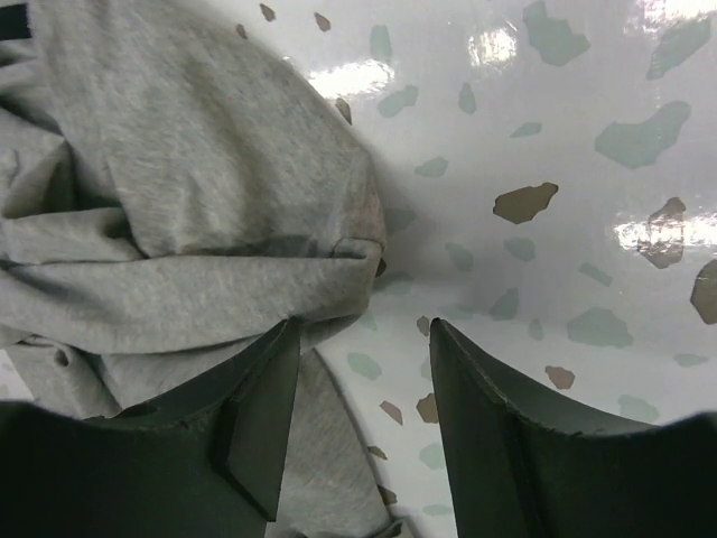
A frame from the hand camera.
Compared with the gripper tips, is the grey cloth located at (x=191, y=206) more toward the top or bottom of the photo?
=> Top.
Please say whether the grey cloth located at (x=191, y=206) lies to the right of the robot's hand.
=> No.
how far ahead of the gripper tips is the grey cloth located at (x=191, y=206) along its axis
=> 4.0 centimeters.
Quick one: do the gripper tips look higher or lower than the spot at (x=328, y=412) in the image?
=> Higher.
